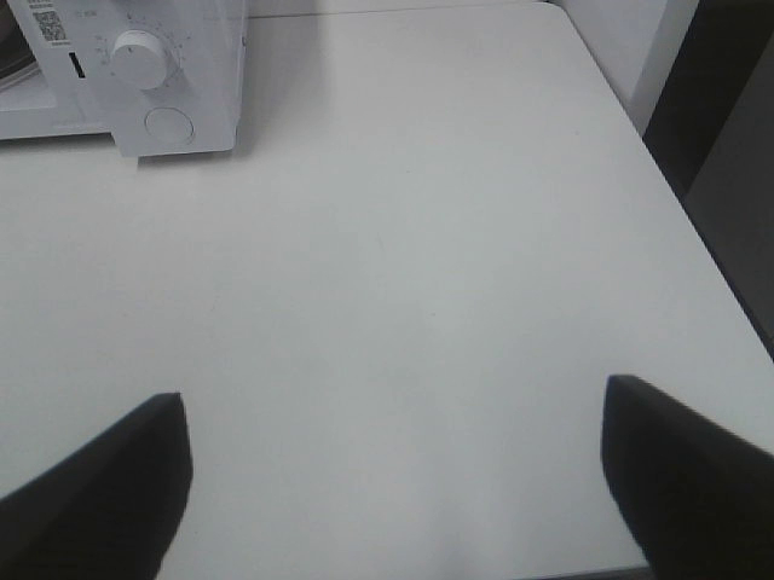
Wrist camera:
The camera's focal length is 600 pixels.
- Suppose the planner flips the frame vertically. Which side, left or right, holds the round button located at <167, 123>?
- left
- Which of the image's two halves, left or right, should you print if you want the dial located at <143, 61> out of the print?
- right
